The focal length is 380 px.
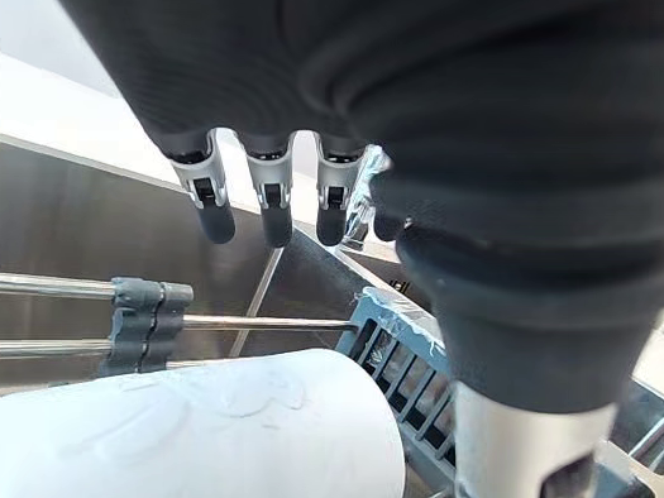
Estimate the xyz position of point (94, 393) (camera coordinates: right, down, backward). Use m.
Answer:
(-0.059, 0.036, -0.094)

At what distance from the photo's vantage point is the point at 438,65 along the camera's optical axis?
0.052 metres

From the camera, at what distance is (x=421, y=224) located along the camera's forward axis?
0.218 feet

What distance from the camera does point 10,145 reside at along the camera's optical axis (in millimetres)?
262

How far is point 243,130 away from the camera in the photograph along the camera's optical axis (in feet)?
0.326

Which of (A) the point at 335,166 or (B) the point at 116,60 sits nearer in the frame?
(B) the point at 116,60

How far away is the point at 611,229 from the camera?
1.93 inches

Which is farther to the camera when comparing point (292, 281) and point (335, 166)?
point (292, 281)

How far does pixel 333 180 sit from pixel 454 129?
0.116m

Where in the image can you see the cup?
[199,450]

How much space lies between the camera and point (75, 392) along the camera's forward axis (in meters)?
0.094

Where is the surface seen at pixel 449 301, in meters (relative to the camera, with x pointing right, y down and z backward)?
(0.020, 0.009, -0.064)

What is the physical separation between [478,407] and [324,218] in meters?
0.137

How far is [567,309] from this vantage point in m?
0.052

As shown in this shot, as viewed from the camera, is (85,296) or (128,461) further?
(85,296)

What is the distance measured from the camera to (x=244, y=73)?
0.075 m

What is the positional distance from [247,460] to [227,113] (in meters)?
0.085

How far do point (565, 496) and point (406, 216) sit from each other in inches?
2.40
